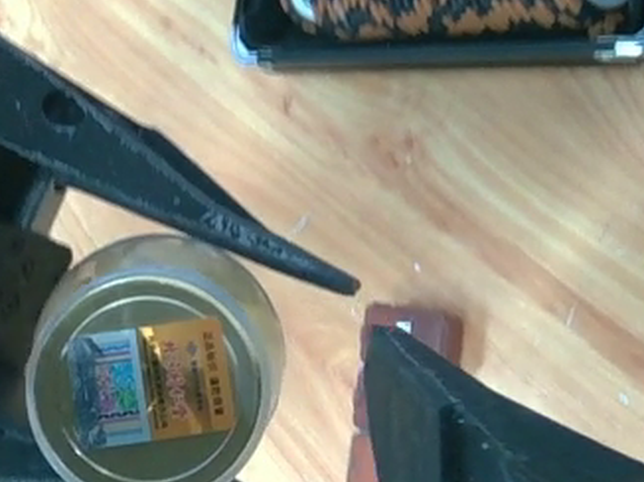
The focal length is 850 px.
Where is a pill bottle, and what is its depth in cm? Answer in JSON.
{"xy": [161, 336], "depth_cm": 13.7}
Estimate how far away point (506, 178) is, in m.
0.367
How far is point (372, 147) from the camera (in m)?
0.414
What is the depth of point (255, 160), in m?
0.465
